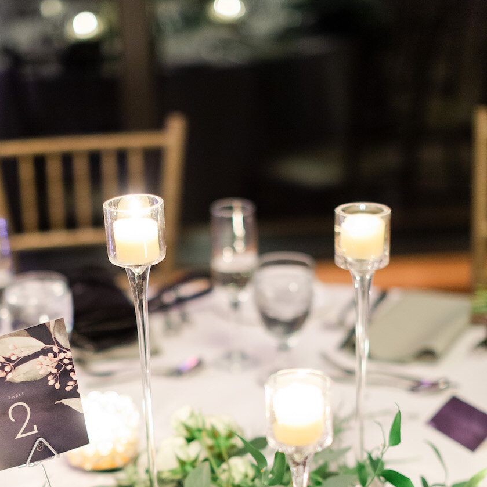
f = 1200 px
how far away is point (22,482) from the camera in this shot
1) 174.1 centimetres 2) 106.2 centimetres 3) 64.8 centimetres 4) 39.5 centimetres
1)
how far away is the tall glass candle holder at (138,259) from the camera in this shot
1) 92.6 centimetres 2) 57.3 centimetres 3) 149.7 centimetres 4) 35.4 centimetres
3)
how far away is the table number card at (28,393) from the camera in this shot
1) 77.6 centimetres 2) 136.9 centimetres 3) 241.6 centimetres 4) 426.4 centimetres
2)
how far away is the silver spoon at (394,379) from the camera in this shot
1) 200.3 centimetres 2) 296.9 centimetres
1)
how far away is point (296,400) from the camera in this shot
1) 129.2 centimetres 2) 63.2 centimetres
1)
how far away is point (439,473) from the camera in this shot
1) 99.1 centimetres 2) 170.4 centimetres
2)
